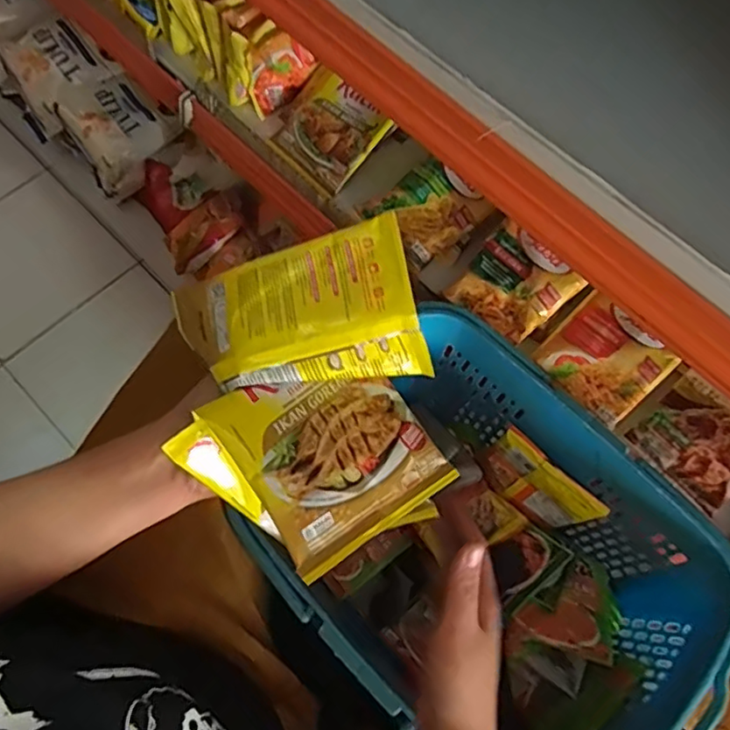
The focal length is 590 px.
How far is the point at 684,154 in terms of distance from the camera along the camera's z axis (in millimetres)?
643

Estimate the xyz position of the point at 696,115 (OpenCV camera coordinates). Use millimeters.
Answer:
(350, -264, 624)

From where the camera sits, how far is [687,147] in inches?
25.16

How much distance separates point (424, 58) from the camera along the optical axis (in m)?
0.36

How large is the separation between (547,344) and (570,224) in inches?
8.53

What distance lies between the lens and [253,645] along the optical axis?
1.419ft

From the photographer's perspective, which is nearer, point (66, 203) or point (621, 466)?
point (621, 466)

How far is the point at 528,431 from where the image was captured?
57.0 cm

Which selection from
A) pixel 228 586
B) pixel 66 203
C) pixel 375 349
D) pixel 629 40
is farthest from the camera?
pixel 66 203

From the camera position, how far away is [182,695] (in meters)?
0.32

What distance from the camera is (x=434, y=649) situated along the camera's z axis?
0.35 metres

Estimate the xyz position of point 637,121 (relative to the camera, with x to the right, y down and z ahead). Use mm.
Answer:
(297, -265, 643)

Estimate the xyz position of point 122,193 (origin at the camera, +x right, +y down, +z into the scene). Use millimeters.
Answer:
(-428, -303, 1046)

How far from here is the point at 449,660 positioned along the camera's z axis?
1.129ft

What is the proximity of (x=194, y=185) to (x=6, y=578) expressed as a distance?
81.4 cm

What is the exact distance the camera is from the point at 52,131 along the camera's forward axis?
1036 millimetres

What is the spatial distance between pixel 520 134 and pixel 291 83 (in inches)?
15.56

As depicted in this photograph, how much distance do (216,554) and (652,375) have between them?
1.332ft

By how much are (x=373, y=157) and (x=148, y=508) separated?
46.3 centimetres

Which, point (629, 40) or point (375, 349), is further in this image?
point (629, 40)

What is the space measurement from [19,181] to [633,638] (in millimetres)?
1297

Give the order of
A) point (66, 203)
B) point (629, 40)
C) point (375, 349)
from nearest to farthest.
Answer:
1. point (375, 349)
2. point (629, 40)
3. point (66, 203)

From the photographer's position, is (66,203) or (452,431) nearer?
(452,431)
